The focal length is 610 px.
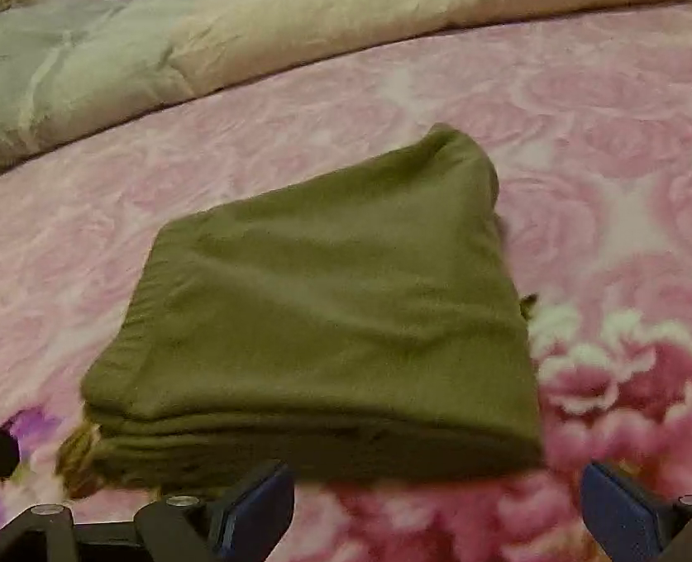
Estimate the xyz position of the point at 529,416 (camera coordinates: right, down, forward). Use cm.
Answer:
(6.8, 5.0, 21.9)

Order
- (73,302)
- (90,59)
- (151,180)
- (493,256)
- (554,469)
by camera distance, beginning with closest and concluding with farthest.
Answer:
(554,469)
(493,256)
(73,302)
(151,180)
(90,59)

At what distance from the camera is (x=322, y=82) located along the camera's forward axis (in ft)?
2.291

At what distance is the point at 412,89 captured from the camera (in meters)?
0.599

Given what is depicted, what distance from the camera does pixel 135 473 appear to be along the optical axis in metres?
0.267

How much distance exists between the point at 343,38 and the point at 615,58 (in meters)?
0.338

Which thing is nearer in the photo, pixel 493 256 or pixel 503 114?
pixel 493 256

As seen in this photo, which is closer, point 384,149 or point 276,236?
point 276,236

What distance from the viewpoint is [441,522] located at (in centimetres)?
21.3

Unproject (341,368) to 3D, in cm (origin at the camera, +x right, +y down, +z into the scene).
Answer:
(-0.2, 3.3, 23.3)

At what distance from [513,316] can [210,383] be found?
0.129m

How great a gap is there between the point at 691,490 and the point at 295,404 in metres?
0.150

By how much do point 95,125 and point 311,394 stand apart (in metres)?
0.743

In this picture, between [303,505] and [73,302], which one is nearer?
[303,505]

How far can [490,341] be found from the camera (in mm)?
237

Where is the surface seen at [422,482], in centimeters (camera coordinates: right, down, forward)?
(2.9, 7.8, 23.1)

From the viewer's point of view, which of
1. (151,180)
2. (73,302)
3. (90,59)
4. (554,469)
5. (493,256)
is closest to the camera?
(554,469)

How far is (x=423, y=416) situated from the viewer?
0.216m

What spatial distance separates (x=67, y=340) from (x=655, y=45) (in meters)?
0.608

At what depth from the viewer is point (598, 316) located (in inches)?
10.82

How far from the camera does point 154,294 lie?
31.8 centimetres

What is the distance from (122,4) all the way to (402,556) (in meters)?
1.305

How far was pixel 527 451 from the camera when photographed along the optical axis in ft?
0.709
